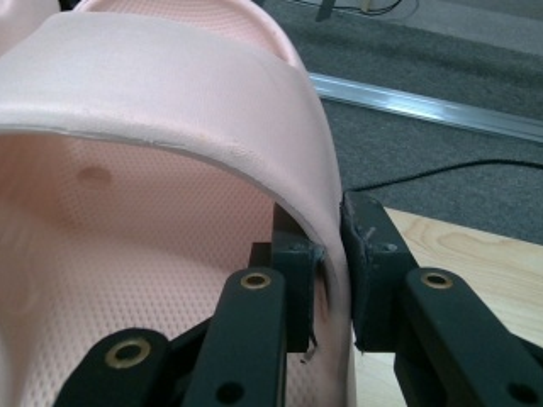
In the actual world, point (x=379, y=68) is how far from point (x=499, y=124)? In centimetres, please. Leave out the unit.
Answer:
42.3
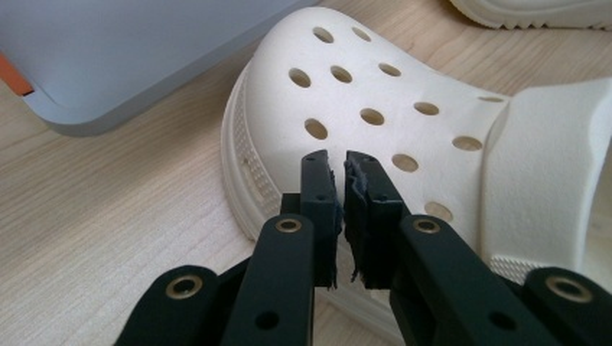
In the actual world, point (x=68, y=165) is how far from point (x=293, y=242)? In centimetres, please. Leave out the unit.
Answer:
14.4
